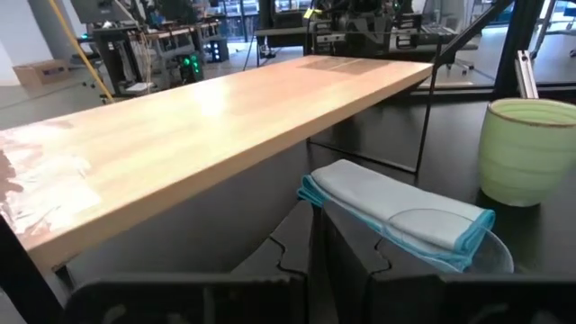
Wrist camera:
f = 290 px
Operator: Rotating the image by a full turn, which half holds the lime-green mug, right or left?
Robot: Right.
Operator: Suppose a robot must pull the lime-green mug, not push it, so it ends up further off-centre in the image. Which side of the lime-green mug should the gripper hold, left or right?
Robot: Right.
